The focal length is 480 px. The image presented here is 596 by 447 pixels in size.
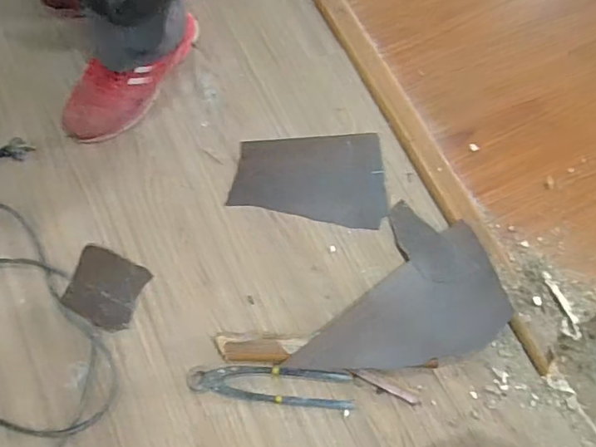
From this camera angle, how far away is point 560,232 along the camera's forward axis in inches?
29.47

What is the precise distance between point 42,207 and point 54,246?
6.8cm

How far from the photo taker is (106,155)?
78.3cm

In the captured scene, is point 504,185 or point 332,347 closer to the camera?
point 332,347

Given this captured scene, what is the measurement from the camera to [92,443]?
0.65 metres

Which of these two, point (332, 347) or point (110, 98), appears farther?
point (110, 98)

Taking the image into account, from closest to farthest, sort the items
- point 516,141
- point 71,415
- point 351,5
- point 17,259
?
point 71,415
point 17,259
point 516,141
point 351,5

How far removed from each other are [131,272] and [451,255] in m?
0.48

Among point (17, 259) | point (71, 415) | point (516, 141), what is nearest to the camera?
point (71, 415)

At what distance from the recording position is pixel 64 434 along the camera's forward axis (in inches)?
25.65

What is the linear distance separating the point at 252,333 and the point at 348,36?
54.0 cm

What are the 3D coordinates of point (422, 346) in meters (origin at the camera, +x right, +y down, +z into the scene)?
(0.179, 0.177, 0.692)

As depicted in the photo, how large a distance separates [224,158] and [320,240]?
20.7 centimetres

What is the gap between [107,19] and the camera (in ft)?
2.28

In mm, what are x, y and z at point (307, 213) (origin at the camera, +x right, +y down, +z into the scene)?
(16, -15, 759)

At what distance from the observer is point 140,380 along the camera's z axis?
26.48 inches

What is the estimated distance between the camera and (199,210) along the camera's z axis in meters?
0.76

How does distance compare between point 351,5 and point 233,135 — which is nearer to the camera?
point 233,135

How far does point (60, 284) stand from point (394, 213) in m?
0.51

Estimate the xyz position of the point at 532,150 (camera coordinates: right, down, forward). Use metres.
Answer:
(0.383, -0.119, 0.790)

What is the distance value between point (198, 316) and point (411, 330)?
311 millimetres

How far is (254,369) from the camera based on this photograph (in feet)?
2.21

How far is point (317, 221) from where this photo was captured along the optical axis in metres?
0.76
